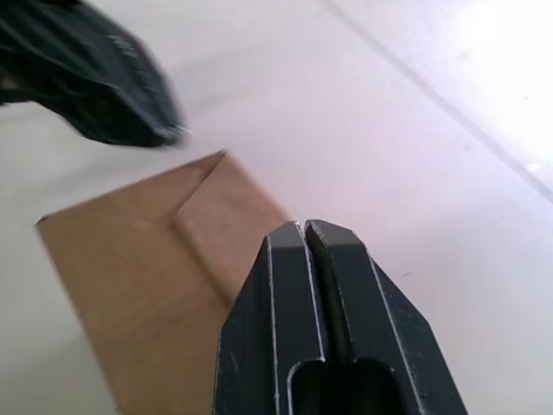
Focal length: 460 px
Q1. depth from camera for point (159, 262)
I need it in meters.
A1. 0.12

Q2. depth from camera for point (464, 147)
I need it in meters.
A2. 0.26

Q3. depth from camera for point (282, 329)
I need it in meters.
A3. 0.06

